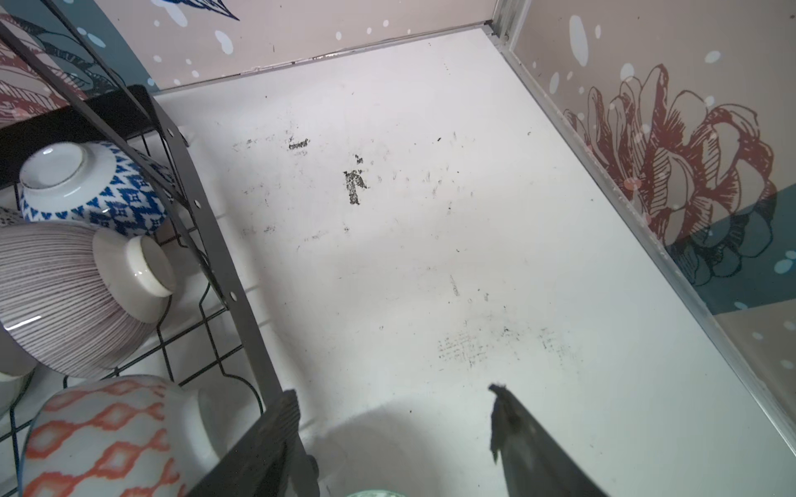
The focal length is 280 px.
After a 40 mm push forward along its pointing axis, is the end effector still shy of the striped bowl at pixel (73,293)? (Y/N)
Y
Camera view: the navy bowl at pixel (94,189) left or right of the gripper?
left
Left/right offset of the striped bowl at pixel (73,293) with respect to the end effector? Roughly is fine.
left 197 mm
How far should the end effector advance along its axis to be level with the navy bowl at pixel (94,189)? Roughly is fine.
169 mm
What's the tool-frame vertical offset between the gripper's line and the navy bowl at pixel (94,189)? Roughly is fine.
up 21 mm
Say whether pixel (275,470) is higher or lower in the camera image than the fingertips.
lower
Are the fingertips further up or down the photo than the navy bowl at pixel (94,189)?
down
